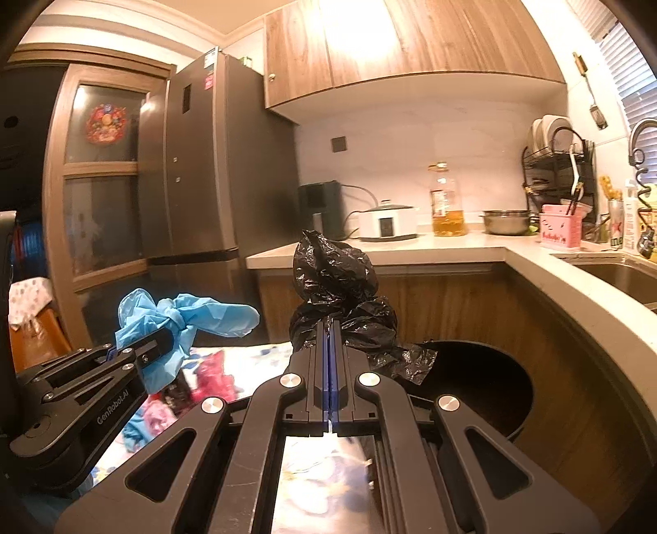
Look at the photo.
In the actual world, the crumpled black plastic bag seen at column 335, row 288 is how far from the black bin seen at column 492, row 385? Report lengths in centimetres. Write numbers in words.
Thirty-four centimetres
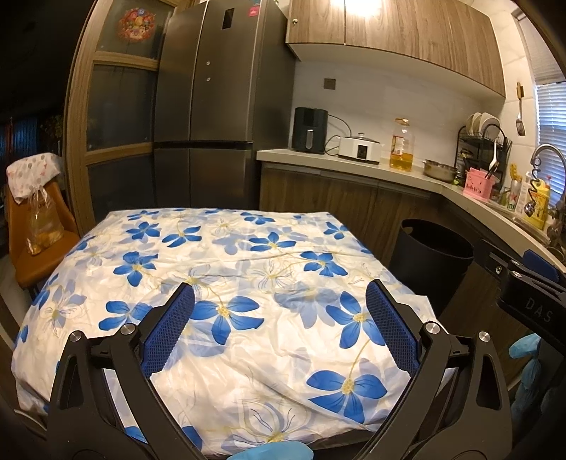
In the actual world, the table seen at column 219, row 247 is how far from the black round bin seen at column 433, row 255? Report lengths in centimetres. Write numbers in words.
Forty-five centimetres
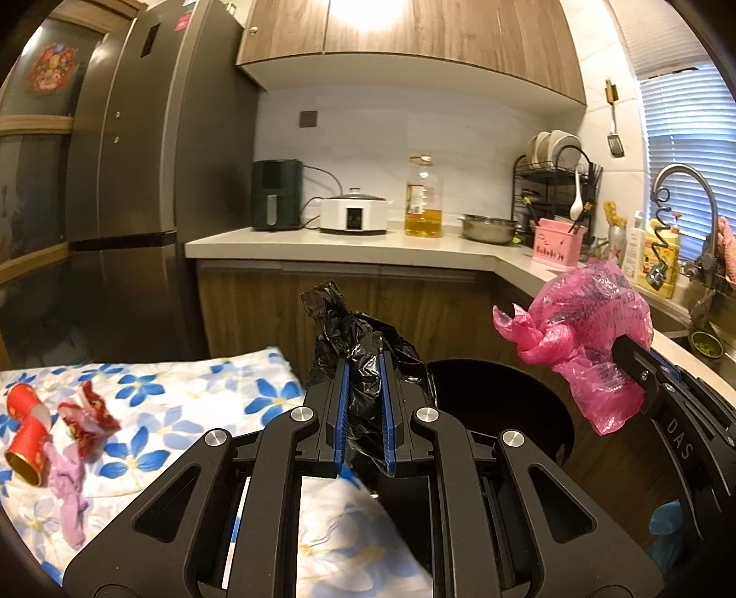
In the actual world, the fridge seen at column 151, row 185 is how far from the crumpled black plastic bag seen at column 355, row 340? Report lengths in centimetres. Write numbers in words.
Eighty-seven centimetres
